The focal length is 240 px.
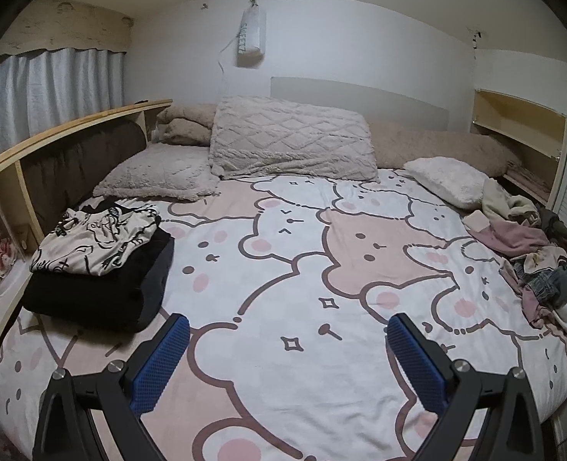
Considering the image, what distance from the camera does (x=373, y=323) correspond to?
0.322 metres

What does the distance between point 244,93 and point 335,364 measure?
127.7 cm

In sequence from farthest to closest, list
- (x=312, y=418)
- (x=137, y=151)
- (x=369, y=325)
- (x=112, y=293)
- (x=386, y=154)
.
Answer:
(x=386, y=154), (x=137, y=151), (x=369, y=325), (x=112, y=293), (x=312, y=418)

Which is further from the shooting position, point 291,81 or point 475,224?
point 291,81

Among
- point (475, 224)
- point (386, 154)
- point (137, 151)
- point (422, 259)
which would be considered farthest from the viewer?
point (386, 154)

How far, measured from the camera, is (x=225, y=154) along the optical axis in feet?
2.758

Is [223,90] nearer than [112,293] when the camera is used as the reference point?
No

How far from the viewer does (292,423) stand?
19.7 cm

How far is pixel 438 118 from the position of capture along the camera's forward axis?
3.848 ft

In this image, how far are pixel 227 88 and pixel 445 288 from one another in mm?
1291

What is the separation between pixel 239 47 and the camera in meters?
0.889

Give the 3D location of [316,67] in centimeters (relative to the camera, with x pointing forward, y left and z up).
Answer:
(104.3, -16.9, 88.4)

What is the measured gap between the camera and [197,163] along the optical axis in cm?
75.2

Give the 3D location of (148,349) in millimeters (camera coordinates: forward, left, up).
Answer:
(75, 55, -47)

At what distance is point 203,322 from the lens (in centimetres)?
31.9

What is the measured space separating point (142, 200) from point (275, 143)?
0.516 meters

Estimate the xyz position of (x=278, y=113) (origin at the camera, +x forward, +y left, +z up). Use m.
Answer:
(0.892, 0.023, 0.484)

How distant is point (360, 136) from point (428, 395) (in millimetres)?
997

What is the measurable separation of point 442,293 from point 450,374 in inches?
16.01

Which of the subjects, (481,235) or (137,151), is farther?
(137,151)

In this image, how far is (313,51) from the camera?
99.2 cm

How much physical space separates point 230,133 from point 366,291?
0.755 meters

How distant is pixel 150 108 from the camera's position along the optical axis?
2.846ft
